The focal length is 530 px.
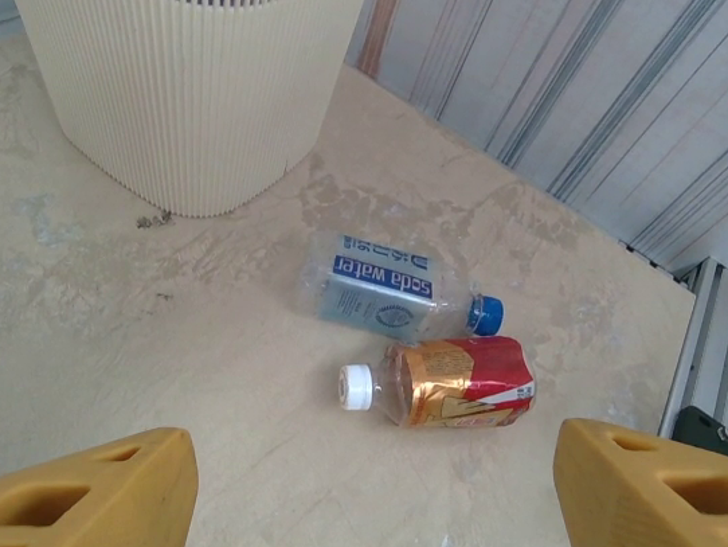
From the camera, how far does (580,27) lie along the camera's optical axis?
1.698 feet

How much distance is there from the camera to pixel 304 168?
50.4cm

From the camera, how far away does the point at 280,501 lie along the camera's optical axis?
0.34 m

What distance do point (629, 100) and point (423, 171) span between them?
226 mm

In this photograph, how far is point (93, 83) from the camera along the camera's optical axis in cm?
34.0

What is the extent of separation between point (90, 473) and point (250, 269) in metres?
0.36

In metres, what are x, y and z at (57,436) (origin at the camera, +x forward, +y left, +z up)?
(0.324, 0.189, -0.100)

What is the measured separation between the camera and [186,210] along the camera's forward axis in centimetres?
42.4

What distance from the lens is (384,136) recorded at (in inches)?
22.18

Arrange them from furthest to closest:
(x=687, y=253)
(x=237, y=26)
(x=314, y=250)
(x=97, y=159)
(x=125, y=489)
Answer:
(x=687, y=253), (x=97, y=159), (x=314, y=250), (x=237, y=26), (x=125, y=489)

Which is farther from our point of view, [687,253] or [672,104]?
[687,253]

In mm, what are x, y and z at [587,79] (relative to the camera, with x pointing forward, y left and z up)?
(545, -238, 206)

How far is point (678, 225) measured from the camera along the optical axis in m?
0.58

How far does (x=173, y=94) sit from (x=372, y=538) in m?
0.30

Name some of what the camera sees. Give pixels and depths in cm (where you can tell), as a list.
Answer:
- red-labelled bottle [460, 386]: 34.9 cm
- clear soda water bottle [383, 288]
- bin [198, 83]: 31.1 cm

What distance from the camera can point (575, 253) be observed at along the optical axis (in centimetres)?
53.4

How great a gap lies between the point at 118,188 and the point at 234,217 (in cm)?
9.9

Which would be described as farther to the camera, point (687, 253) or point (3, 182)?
point (687, 253)
